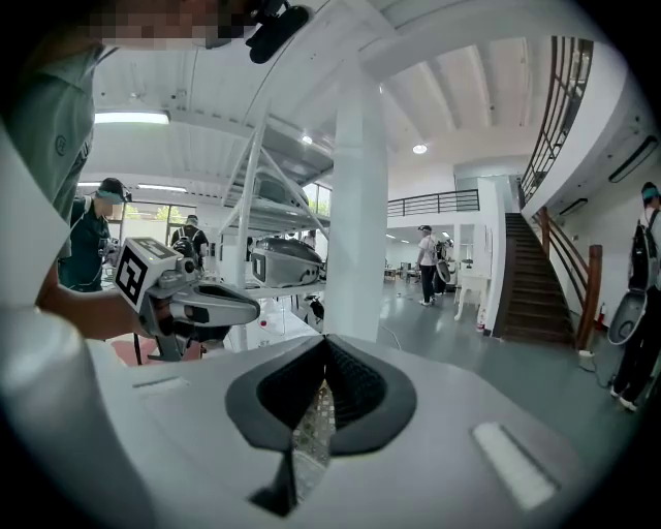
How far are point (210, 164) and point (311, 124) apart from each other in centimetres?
260.3

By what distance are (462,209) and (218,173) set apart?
23.845 ft

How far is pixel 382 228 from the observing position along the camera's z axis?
808 mm

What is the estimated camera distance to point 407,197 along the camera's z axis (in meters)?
5.72

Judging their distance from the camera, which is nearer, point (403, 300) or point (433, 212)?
point (403, 300)

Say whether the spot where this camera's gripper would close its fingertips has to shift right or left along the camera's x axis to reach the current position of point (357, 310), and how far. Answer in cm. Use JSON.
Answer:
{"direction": "right", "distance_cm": 15.5}

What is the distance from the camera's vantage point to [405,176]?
5803mm

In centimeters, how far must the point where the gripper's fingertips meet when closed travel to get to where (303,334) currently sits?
111.5

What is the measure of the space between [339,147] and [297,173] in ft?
1.68

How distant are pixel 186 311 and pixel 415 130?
6235 millimetres

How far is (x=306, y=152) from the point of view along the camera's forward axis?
905 millimetres

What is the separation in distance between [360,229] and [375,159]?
16.73 inches

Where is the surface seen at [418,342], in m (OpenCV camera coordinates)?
(1.039, 0.927, 1.507)

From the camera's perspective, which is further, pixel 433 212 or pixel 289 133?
pixel 433 212

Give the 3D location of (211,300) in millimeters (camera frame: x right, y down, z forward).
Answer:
(-135, 46, 154)

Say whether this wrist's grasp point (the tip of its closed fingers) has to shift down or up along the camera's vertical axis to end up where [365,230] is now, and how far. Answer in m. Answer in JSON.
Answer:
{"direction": "up", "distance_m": 0.195}

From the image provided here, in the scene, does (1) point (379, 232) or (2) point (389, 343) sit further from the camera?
(2) point (389, 343)

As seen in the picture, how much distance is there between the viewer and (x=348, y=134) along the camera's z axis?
2.459ft

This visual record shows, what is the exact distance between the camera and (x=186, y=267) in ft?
0.58

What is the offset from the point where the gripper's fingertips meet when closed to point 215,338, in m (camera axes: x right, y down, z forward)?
(-0.160, 0.063, 0.084)

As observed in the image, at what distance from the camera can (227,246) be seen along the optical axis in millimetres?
4722

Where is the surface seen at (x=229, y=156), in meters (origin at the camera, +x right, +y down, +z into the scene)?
(-1.858, -1.994, 2.372)

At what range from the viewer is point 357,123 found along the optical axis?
69.8cm

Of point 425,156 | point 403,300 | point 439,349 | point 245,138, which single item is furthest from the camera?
point 425,156

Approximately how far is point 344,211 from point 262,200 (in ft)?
1.33

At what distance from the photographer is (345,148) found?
0.77 meters

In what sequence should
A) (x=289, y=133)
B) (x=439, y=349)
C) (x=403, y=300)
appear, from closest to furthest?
(x=289, y=133) < (x=439, y=349) < (x=403, y=300)
